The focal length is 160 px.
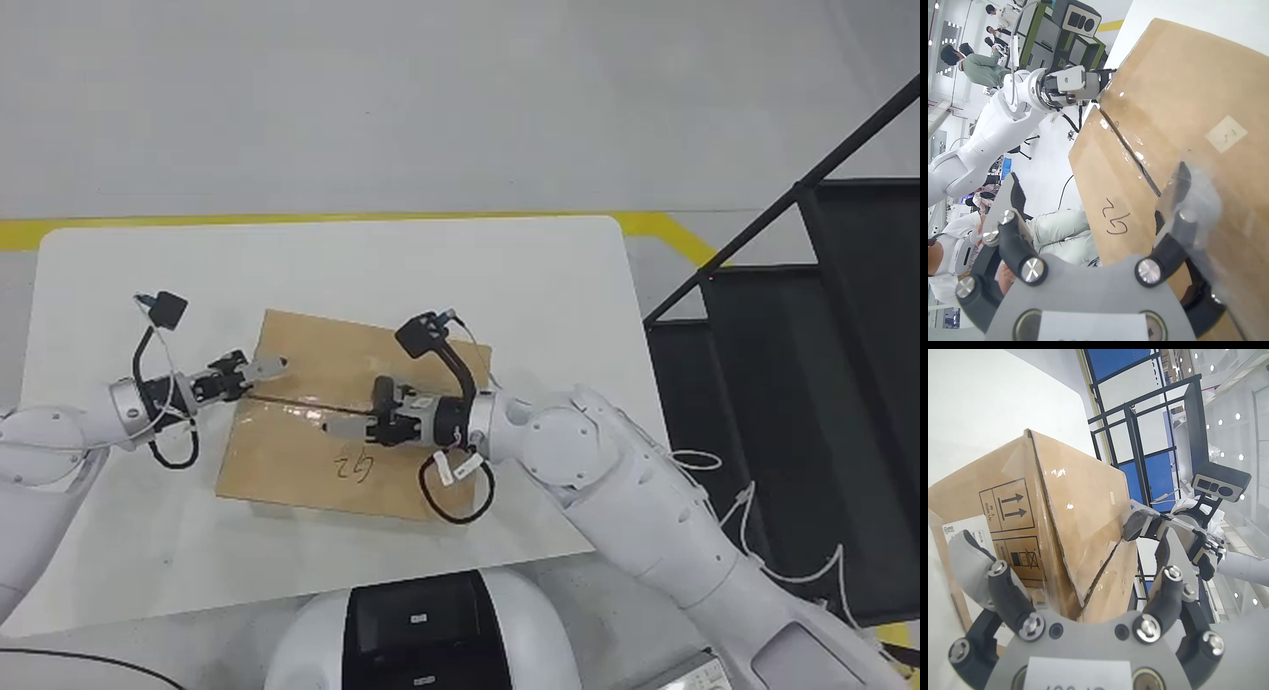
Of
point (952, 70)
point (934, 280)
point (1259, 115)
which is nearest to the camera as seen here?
point (1259, 115)

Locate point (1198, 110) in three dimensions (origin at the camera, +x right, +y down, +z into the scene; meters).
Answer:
(0.076, -0.046, 0.114)

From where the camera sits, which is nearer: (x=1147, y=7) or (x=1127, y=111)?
(x=1127, y=111)

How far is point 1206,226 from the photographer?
7.3cm

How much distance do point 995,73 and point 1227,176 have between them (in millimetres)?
2405

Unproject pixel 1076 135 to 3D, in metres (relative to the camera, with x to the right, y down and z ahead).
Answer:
(-0.281, -0.419, 1.808)

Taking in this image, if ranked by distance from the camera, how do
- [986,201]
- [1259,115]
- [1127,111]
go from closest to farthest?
[1259,115] < [1127,111] < [986,201]

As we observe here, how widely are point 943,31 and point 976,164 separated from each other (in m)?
7.10

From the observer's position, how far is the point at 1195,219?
0.226 feet

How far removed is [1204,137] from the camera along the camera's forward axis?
108 millimetres

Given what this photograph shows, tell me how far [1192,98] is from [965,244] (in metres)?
1.00

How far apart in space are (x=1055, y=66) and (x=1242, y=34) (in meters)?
1.56

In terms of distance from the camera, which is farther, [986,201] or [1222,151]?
[986,201]

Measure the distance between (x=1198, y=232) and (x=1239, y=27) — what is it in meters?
0.37

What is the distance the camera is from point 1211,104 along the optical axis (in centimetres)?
10.7

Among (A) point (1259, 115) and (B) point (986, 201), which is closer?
(A) point (1259, 115)

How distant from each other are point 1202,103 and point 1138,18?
19.74 inches

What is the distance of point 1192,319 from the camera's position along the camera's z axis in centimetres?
5.2

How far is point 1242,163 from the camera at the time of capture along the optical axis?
3.48 inches

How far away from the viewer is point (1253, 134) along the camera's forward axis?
0.09 metres

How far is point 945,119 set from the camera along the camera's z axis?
467.8cm

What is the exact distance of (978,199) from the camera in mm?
3362

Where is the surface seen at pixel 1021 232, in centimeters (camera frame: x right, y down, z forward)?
(-3.9, 3.1, 7.6)
